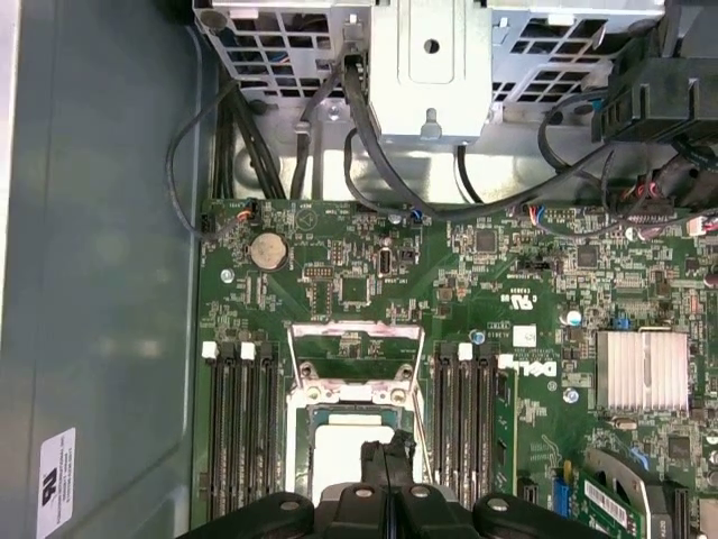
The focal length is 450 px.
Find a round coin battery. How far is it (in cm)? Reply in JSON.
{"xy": [268, 249], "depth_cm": 24.9}
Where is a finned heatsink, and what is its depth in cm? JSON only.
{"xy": [642, 367], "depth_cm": 24.1}
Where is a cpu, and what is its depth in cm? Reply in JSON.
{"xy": [333, 456], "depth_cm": 24.0}
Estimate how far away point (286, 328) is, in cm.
24.9
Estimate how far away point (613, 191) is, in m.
0.256
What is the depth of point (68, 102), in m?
0.142
